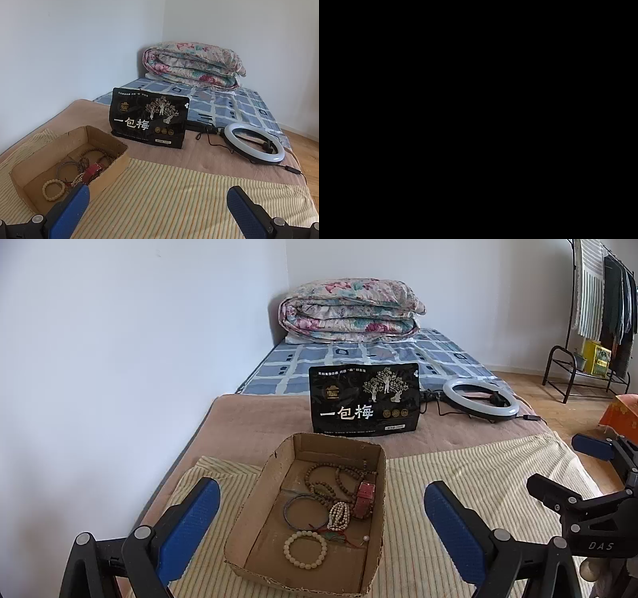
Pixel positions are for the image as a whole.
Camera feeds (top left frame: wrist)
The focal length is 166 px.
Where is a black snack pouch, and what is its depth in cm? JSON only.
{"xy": [150, 121], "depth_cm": 48.8}
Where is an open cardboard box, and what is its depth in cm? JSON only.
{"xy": [112, 143], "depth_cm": 41.4}
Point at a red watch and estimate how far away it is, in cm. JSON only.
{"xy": [92, 171], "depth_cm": 31.1}
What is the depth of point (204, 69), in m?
1.06
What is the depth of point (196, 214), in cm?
30.6
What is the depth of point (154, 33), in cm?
126.7
